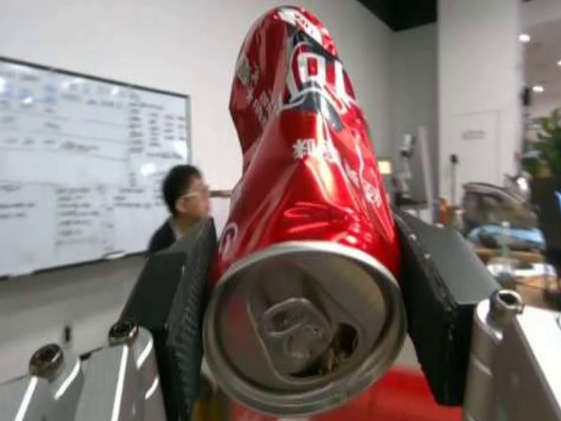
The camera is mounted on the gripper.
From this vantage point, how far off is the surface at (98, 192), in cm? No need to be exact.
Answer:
246 centimeters.
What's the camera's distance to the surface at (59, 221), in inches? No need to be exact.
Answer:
88 inches.
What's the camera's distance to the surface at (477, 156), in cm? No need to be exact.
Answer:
529 centimeters.
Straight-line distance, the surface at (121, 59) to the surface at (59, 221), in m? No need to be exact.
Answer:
1.00 meters.
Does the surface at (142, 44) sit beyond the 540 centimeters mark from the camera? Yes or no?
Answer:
No.
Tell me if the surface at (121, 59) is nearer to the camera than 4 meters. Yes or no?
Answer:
Yes.
